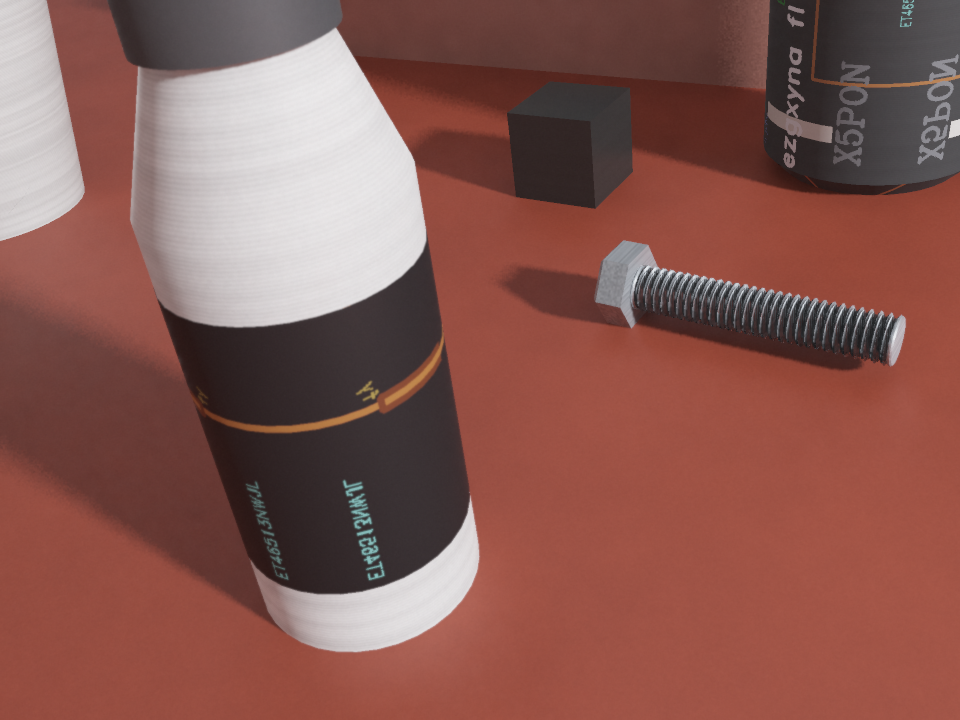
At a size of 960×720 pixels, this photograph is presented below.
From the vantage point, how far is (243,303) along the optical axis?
136 mm

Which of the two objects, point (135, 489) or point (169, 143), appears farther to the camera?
point (135, 489)

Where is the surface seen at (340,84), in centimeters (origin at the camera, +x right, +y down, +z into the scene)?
(-1.9, -3.7, 13.3)

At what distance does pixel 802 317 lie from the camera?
0.224 meters

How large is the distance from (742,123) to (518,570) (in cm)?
22.4

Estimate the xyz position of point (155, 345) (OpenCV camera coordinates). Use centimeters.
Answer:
(-9.0, -0.4, 27.3)

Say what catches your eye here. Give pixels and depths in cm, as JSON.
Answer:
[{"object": "bottle", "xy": [302, 312], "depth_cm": 13.7}]

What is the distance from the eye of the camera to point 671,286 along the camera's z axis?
0.241 m

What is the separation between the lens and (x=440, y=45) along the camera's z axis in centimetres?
44.8

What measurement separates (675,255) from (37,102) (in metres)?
0.221

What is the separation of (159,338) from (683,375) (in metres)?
0.145

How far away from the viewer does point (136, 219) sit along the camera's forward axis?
0.458 feet

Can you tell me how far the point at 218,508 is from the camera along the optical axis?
0.213m

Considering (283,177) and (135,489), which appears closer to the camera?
(283,177)

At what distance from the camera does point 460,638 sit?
0.176 metres

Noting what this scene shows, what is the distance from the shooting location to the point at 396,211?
0.461 ft

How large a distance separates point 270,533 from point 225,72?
2.98 inches

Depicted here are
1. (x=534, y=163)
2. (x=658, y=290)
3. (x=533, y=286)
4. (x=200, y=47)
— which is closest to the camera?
(x=200, y=47)
